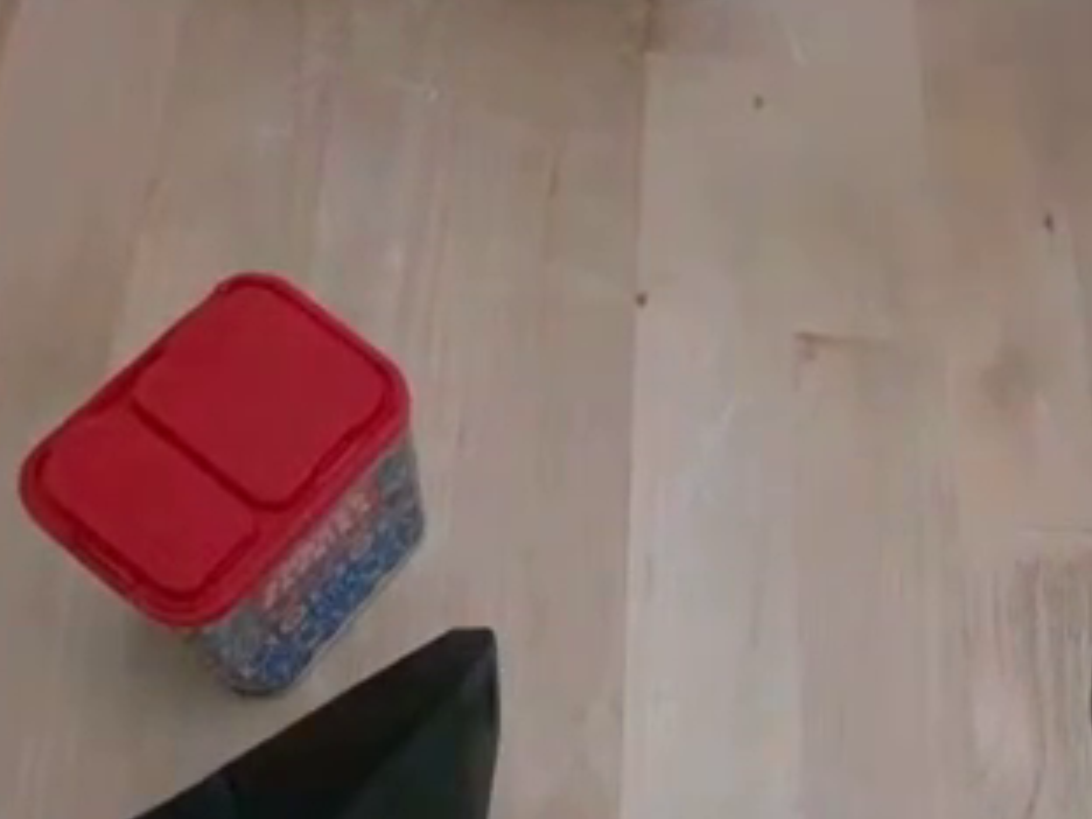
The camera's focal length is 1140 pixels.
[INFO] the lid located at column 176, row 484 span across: 6.4cm
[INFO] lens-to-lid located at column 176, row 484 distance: 20.7cm
